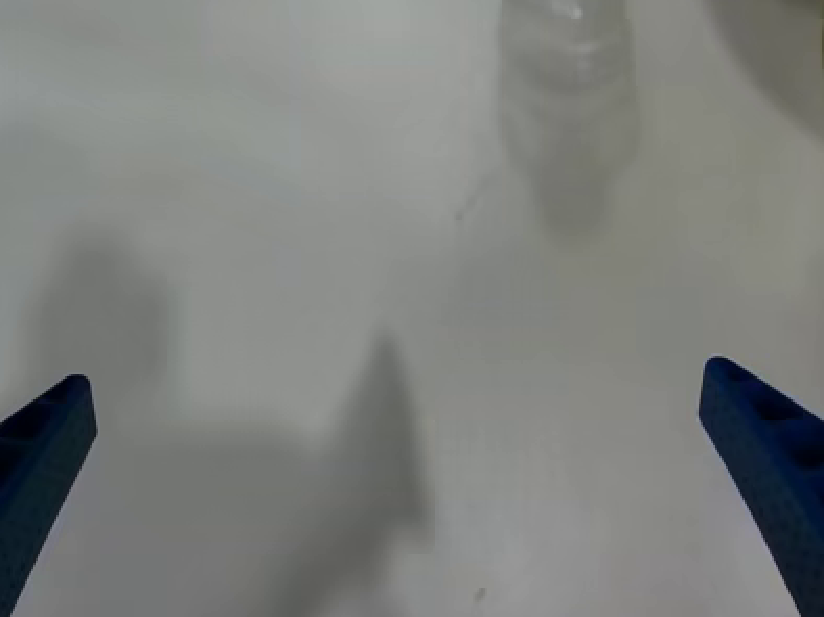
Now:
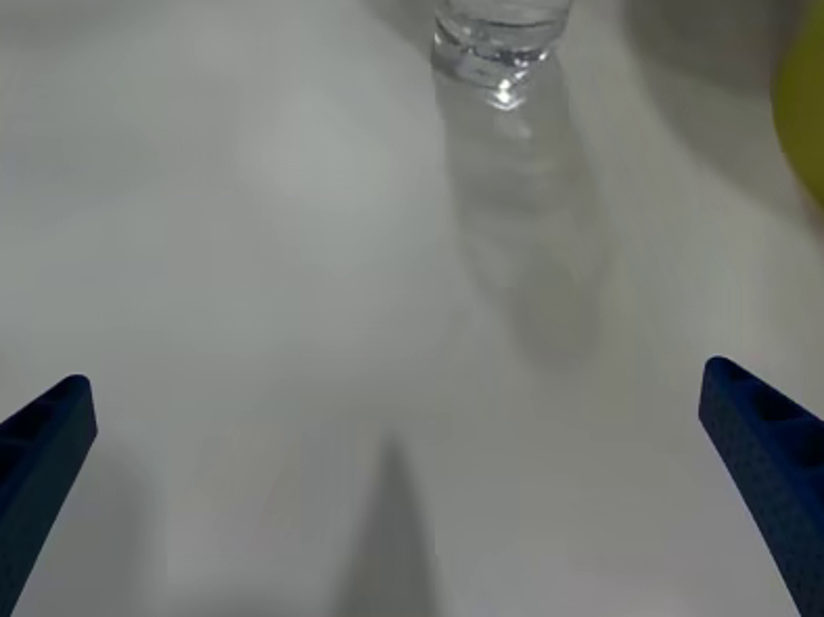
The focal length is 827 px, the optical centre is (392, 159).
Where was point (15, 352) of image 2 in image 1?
[86, 147]
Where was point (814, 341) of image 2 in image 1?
[812, 250]
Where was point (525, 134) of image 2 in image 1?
[577, 16]
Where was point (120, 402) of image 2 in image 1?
[173, 204]
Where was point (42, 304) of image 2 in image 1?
[113, 109]
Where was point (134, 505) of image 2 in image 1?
[178, 292]
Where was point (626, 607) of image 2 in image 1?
[589, 445]
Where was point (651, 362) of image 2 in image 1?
[655, 244]
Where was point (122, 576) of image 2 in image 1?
[162, 348]
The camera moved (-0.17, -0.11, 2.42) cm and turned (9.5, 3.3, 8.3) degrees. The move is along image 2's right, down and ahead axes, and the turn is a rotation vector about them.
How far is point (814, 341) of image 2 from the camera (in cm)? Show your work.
In image 1: (812, 250)
Lens distortion: small
Without the rotation = (812, 250) rotated by (-9.5, -3.3, -8.3) degrees = (782, 329)
Parallax in x = 782 − 814 = -32 px
Pixels from centre = 782 − 392 = 390 px
Depth = (focal length × move right − pixels from centre × move ahead) / parallax = (827 × (-0.17) − 390 × 2.42) / (-32) = (-140.59 − 943.8) / (-32) = -1084.39 / (-32) = 33.9 cm
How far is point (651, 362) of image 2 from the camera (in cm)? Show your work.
In image 1: (655, 244)
Lens distortion: small
Without the rotation = (655, 244) rotated by (-9.5, -3.3, -8.3) degrees = (629, 347)
Parallax in x = 629 − 651 = -22 px
Pixels from centre = 629 − 392 = 237 px
Depth = (focal length × move right − pixels from centre × move ahead) / parallax = (827 × (-0.17) − 237 × 2.42) / (-22) = (-140.59 − 573.54) / (-22) = -714.13 / (-22) = 32.5 cm
